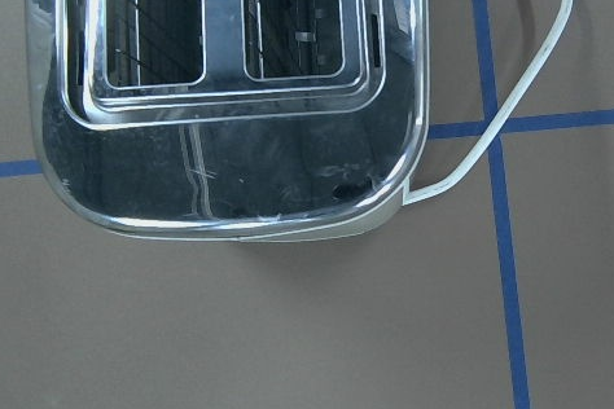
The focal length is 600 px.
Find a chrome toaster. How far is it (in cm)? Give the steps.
Pixel: (226, 42)
Endpoints: (27, 57), (428, 57)
Span in the image = 428 − 27 = 401 px
Physical span ≈ 15.2 cm
Distance from the camera = focal length × physical span ÷ span in the image = 600 × 15.2 ÷ 401 = 22.7 cm
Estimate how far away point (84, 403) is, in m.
0.39
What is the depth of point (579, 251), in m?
0.40
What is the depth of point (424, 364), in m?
0.39
